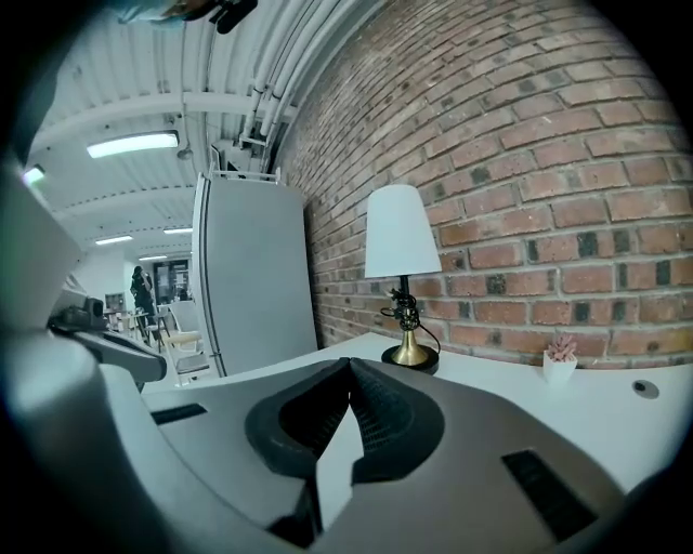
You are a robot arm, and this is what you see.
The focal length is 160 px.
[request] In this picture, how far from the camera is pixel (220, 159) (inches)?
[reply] 57.1
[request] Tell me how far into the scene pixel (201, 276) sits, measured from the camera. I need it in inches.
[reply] 22.2
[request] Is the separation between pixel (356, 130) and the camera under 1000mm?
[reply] Yes
